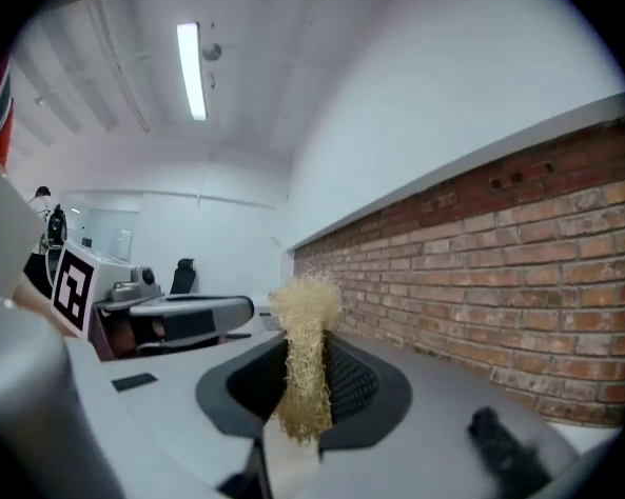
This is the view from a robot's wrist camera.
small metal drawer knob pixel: Small metal drawer knob not visible
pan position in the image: No pan in view
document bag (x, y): No document bag visible
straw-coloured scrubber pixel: <305, 300>
